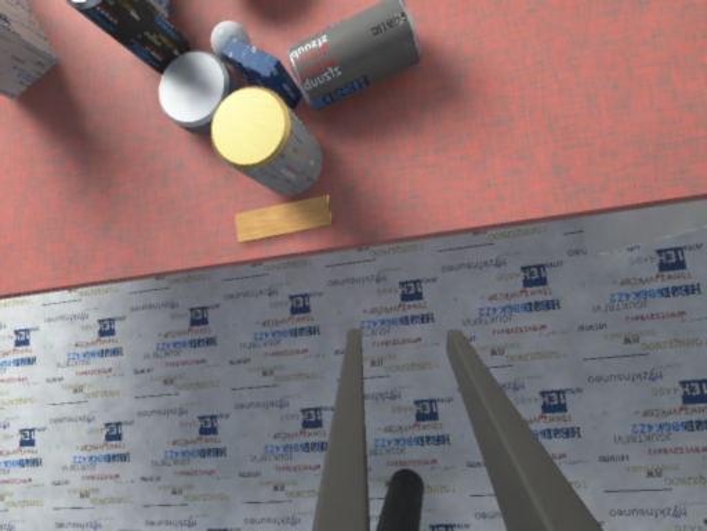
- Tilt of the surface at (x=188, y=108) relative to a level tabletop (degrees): 0
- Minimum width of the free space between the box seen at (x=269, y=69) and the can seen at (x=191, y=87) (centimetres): 1.4
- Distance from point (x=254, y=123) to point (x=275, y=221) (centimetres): 12.7
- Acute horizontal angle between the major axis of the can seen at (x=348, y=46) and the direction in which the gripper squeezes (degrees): 22
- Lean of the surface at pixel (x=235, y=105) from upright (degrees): 89
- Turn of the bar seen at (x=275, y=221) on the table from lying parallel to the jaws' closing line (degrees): 10
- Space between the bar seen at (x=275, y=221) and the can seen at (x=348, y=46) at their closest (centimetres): 8.6
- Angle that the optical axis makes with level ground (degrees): 78
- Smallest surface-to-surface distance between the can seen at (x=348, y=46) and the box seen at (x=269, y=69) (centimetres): 0.6
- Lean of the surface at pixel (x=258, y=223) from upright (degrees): 90
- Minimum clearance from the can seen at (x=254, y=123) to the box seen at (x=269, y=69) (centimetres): 2.3
